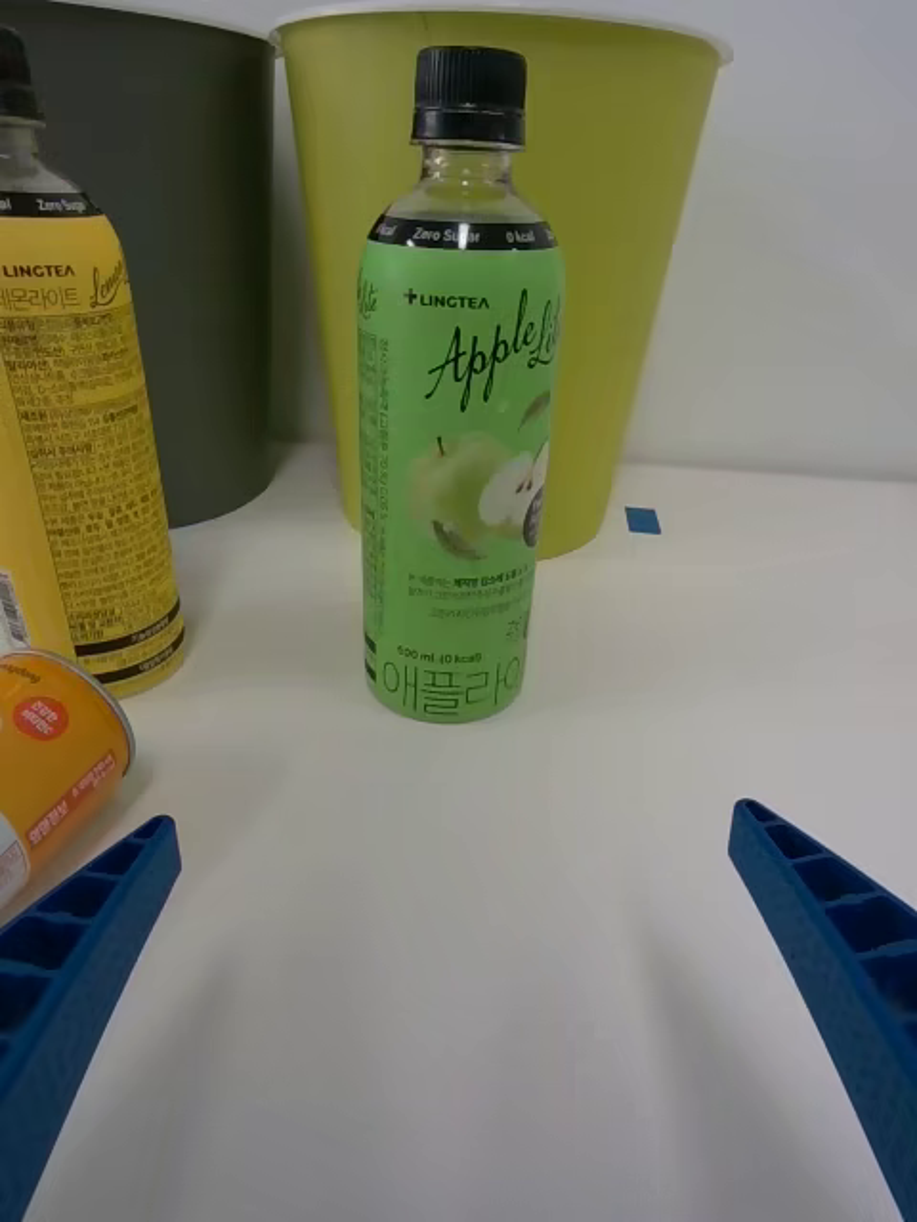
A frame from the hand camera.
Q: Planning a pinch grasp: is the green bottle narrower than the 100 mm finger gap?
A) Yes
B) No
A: A) Yes
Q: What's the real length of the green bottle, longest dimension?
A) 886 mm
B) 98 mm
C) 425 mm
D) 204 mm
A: D) 204 mm
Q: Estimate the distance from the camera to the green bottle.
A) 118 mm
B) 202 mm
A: B) 202 mm
